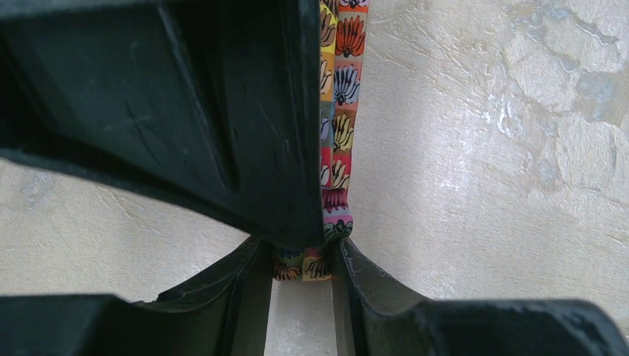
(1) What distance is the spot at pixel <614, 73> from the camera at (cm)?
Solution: 15.3 cm
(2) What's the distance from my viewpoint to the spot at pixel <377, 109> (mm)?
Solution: 159 mm
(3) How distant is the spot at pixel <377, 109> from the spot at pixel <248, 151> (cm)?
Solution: 9.6 cm
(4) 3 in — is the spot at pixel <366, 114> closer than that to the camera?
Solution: No
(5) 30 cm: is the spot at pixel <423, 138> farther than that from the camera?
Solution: No
